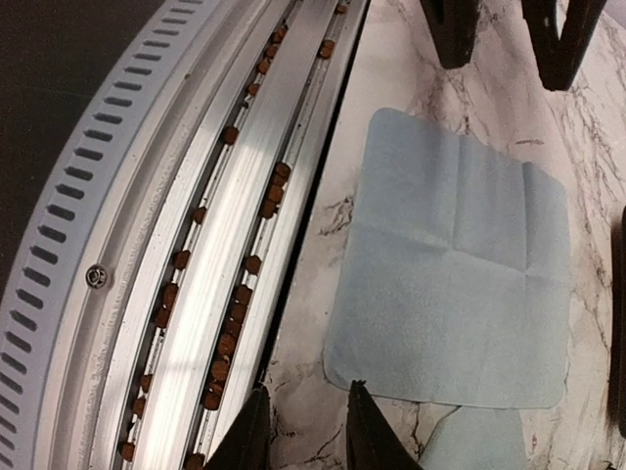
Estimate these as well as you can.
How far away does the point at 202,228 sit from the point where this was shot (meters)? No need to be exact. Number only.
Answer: 0.14
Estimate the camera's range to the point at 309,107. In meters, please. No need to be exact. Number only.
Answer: 0.16
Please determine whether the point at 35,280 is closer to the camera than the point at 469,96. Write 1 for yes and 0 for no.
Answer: 1
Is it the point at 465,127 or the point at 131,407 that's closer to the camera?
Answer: point at 131,407
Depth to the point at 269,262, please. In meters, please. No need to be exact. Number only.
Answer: 0.14
